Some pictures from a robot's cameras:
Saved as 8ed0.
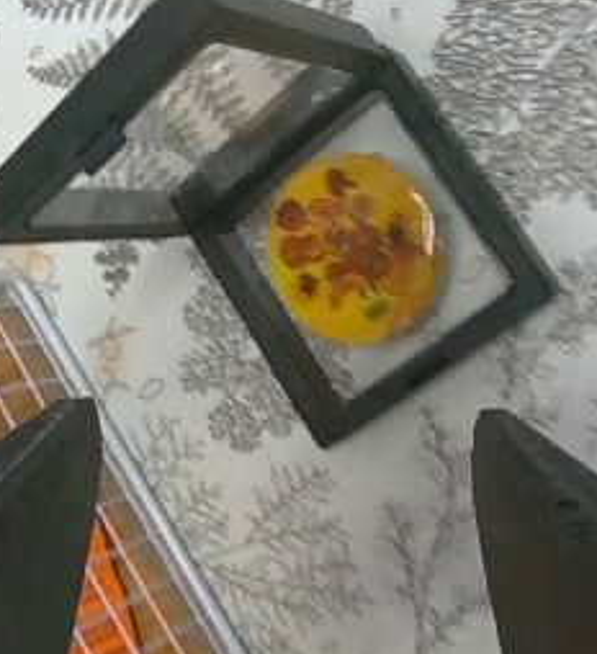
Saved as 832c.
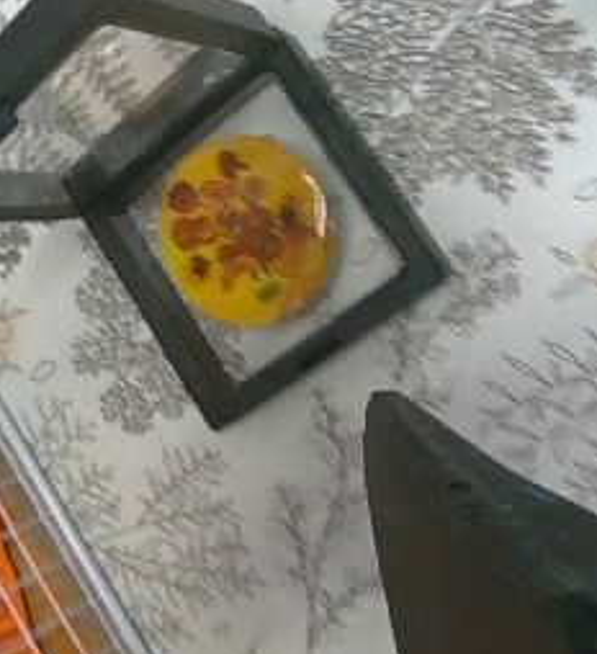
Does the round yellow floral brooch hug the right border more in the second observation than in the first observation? No.
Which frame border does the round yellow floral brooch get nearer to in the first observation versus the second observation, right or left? Right.
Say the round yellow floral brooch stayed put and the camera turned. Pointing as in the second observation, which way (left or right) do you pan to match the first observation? Left.
